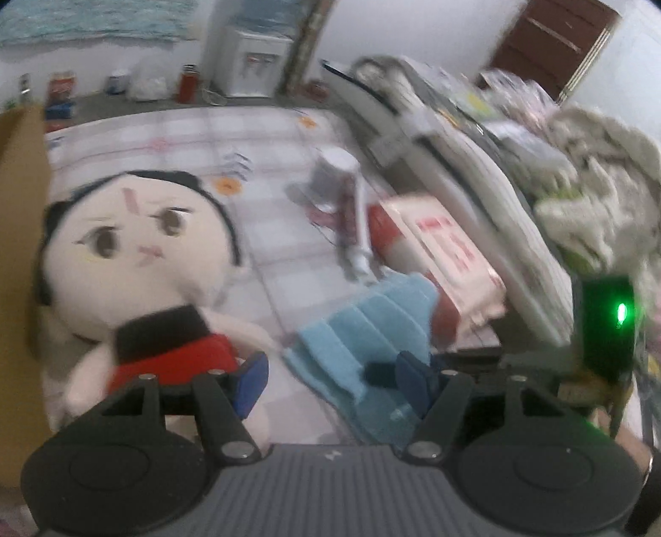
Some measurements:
Give the depth of the point at (399, 206) relative to the camera. Use cm. Use a full sentence.
Seen from the camera, the point at (399, 206) lies at a depth of 37.3 cm.

distance from camera to the point at (283, 197)? Use cm. Use a full sentence.
In this image, the depth of the point at (283, 197) is roughly 38.5 cm.

How far from the camera would you say the point at (250, 111) is? Use cm. Use a full sentence.
The distance from the camera to the point at (250, 111) is 47.0 cm.

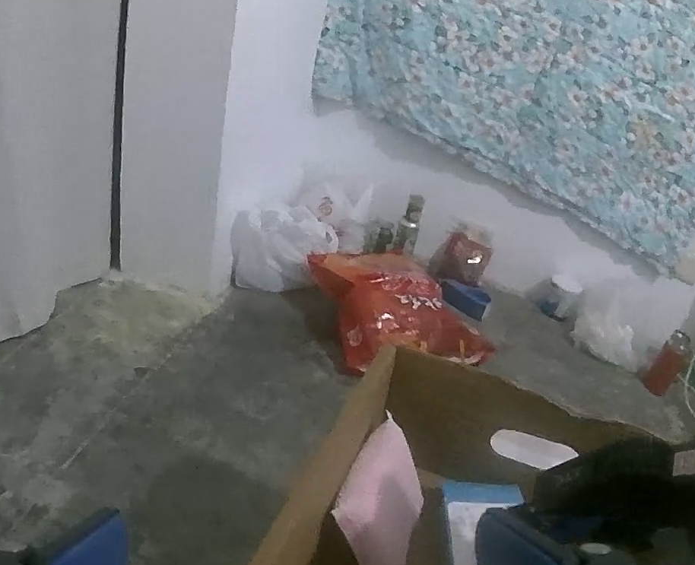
Give the depth of the point at (95, 367) relative to the camera. Use cm. Use a full sentence.
Seen from the camera, the point at (95, 367) lies at a depth of 111.4 cm.

distance from camera to the point at (604, 233)? Use cm. Use a full sentence.
In this image, the depth of the point at (604, 233) is roughly 159.8 cm.

How far from the camera would you say the point at (449, 265) is? Use cm. Use a full sentence.
The distance from the camera to the point at (449, 265) is 174.7 cm.

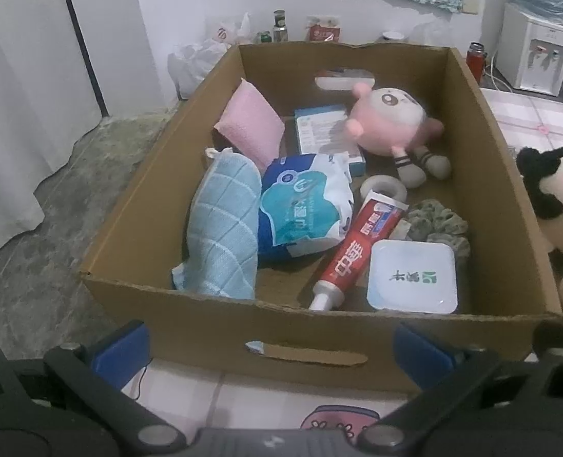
Give the depth of the point at (103, 89) relative to the camera. Use cm. Use a full sentence.
Seen from the camera, the point at (103, 89) lies at a depth of 133.6 cm.

distance from camera to the point at (325, 114)? Use cm. Use a full sentence.
In this image, the depth of the point at (325, 114) is roughly 47.2 cm.

How far from the camera would you say the point at (254, 281) is? Use cm. Use a full sentence.
The distance from the camera to the point at (254, 281) is 31.2 cm.

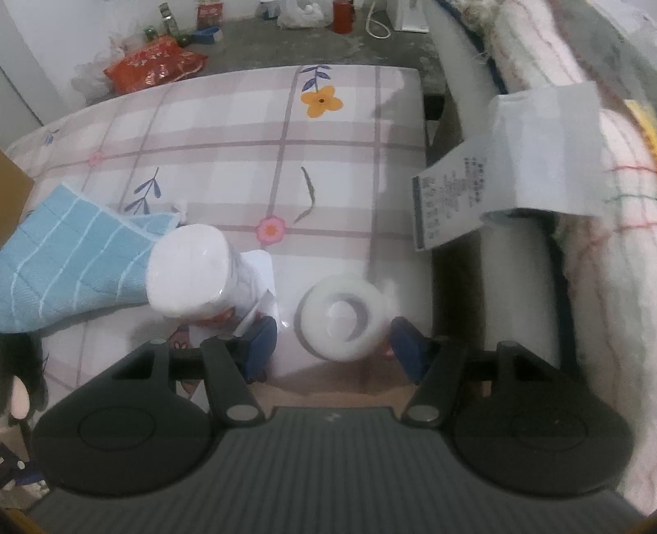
Give the depth of the point at (558, 164) relative to the camera. Use cm. Use a full sentence.
Seen from the camera, the point at (558, 164) lies at a depth of 8.2 cm.

distance from camera to the point at (171, 67)? Use cm. Use a full sentence.
In this image, the depth of the point at (171, 67) is roughly 89.4 cm.

How far from the camera would you say the point at (115, 76) is? Use cm. Use a full sentence.
The distance from the camera to the point at (115, 76) is 81.1 cm.

